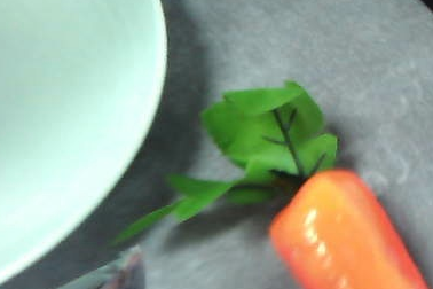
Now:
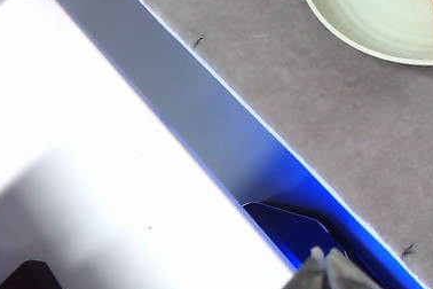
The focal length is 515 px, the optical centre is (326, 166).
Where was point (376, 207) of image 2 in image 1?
out of view
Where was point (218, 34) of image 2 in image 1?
out of view
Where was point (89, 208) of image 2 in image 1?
out of view
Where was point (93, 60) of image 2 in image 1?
out of view
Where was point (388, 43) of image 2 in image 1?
out of view
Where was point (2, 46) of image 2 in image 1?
out of view
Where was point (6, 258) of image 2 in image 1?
out of view
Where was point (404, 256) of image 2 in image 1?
out of view
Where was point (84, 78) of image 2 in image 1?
out of view
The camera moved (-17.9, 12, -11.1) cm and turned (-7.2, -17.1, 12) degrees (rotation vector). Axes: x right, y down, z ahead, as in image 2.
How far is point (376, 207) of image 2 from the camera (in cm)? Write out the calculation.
Same point in image 1: out of view, so can't triangulate
Depth by eye ≈ 32.2 cm
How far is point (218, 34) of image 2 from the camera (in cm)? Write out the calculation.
Same point in image 1: out of view, so can't triangulate
Depth by eye ≈ 38.1 cm
